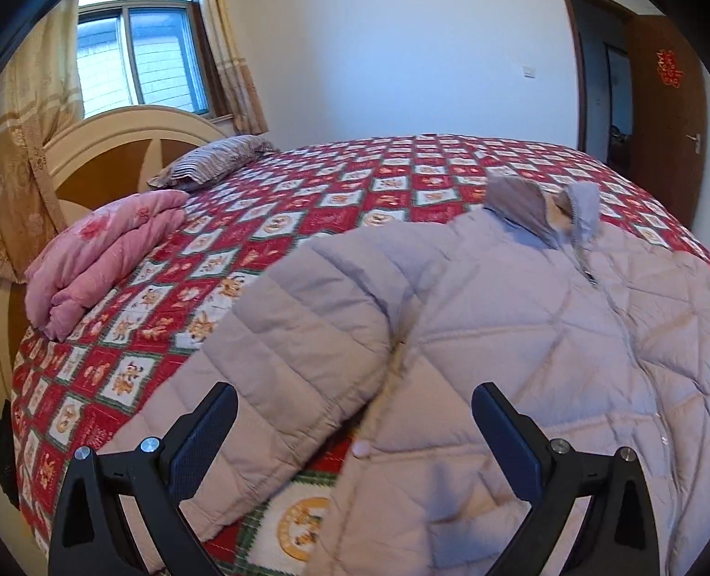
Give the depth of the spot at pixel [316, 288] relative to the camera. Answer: 9.7 inches
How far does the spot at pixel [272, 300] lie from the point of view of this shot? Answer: 9.6 inches
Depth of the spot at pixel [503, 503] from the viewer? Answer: 3.9 inches
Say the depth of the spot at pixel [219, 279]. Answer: 15.6 inches
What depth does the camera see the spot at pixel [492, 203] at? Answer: 14.3 inches
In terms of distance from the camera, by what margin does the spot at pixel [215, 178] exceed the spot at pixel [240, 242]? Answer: 20.5 inches
